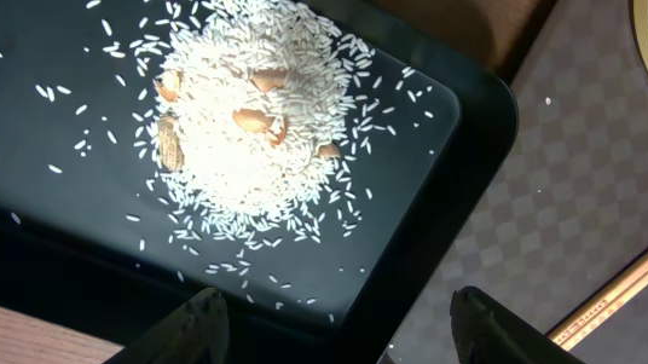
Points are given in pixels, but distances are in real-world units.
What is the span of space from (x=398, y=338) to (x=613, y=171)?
16.1cm

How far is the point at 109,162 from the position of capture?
199 mm

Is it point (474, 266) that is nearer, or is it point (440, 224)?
point (440, 224)

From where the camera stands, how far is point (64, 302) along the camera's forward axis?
18.8 cm

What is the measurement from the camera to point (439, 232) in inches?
7.60

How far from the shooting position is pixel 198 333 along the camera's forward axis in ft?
0.259

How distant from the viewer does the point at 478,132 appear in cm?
19.2

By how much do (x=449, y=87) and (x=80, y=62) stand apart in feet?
0.586

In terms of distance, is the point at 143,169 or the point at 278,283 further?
the point at 278,283

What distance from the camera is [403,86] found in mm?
197

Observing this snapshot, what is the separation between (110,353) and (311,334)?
0.119m

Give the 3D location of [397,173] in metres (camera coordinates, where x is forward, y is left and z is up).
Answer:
(0.211, -0.040, 0.005)

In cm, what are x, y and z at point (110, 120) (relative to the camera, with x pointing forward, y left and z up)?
(19.3, 10.4, 3.0)

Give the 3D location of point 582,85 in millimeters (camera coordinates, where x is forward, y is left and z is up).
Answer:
(203, -139, 52)

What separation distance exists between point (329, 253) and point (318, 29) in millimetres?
119

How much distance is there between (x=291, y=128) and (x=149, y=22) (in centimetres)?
8.1

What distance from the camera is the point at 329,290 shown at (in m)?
0.230

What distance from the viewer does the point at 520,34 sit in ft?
0.639

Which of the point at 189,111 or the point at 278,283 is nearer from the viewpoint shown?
the point at 189,111

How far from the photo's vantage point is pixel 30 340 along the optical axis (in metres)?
0.230

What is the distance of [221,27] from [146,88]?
0.153 feet
